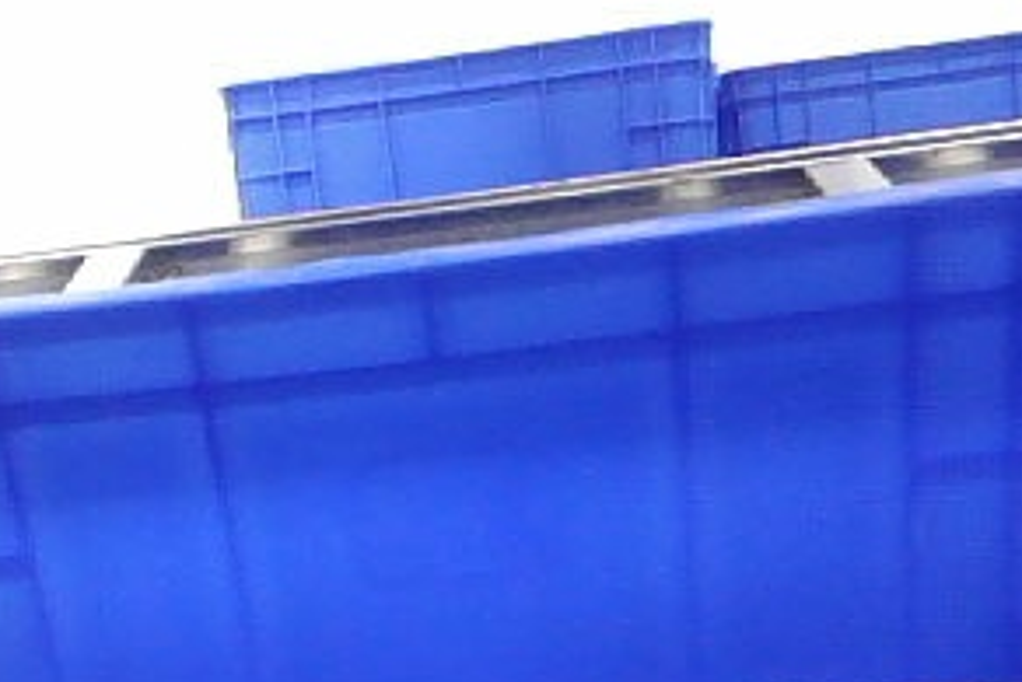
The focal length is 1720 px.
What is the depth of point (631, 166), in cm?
152.7
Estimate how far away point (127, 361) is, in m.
0.51
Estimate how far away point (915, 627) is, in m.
0.53
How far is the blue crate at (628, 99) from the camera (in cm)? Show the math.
Real size ≈ 42.3 cm
Edges: (236, 155), (711, 89)
Size in the image = sqrt((711 - 236)^2 + (155 - 89)^2) = 480 px
Distance = focal length * real size / size in the image = 1720 * 42.3 / 480 = 151.6 cm
